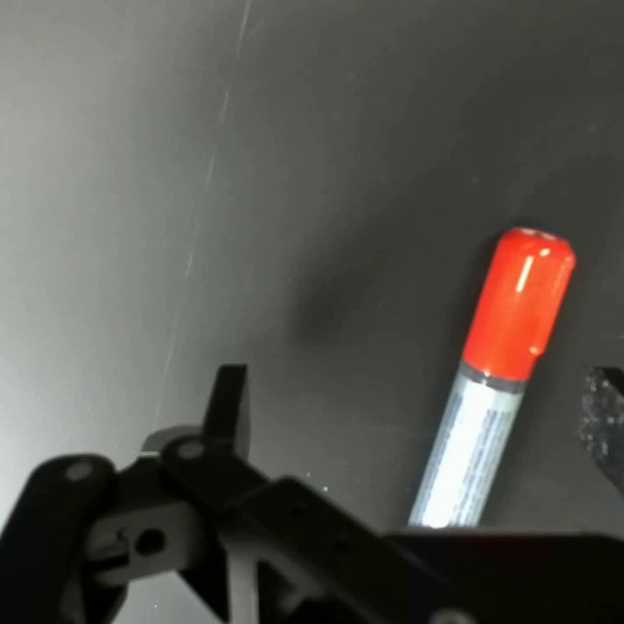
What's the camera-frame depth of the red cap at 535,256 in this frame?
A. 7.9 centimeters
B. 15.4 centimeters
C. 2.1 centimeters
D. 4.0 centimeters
B
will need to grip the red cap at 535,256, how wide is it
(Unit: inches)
0.7 inches
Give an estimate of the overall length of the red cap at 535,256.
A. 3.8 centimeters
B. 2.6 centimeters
A
